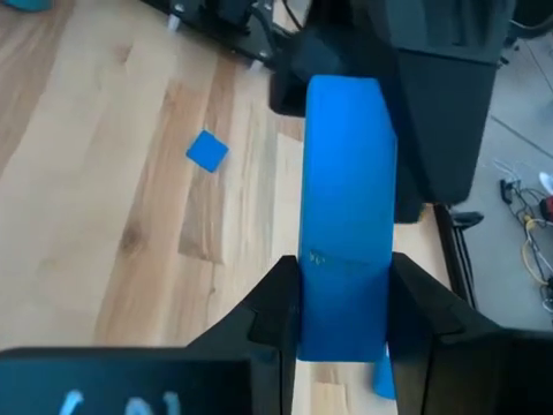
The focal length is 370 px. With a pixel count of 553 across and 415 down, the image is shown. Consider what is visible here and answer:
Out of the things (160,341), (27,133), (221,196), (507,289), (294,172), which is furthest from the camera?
(507,289)

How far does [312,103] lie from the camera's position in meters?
0.098

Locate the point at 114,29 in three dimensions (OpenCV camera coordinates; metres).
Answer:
(-0.165, -0.182, 0.387)

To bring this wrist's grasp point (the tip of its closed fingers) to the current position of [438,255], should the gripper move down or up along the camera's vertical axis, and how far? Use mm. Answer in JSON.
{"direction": "down", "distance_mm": 46}

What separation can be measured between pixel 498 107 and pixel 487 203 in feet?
5.771

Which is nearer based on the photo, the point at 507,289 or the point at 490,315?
the point at 490,315

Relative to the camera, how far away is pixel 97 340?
0.250m

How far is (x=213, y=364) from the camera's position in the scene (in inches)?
1.38

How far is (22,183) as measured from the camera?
273mm

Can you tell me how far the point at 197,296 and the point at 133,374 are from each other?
274mm

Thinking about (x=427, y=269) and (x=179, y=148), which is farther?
(x=427, y=269)

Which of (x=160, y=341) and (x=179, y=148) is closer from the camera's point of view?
(x=160, y=341)

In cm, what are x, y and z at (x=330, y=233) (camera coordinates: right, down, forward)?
(1.4, 0.7, 9.7)

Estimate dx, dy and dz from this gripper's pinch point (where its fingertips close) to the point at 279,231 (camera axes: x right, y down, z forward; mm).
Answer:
(-12, 4, 267)

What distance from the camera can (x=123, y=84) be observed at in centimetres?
36.0

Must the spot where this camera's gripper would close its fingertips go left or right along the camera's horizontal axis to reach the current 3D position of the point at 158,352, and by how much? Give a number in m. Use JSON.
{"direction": "left", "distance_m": 0.027}

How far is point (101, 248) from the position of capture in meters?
0.280

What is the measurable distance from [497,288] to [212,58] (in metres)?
2.345

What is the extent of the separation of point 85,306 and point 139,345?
0.045 meters

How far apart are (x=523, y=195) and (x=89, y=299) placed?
142.92 inches

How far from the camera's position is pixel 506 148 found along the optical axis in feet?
11.276

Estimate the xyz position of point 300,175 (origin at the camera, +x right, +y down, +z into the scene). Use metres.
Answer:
(0.028, -0.036, 0.429)

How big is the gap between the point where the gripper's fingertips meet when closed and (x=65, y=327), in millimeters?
212

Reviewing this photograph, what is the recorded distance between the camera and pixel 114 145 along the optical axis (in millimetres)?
325

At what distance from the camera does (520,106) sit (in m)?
4.273

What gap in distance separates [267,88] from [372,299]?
0.420 meters

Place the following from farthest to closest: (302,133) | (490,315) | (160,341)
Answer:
(490,315), (302,133), (160,341)
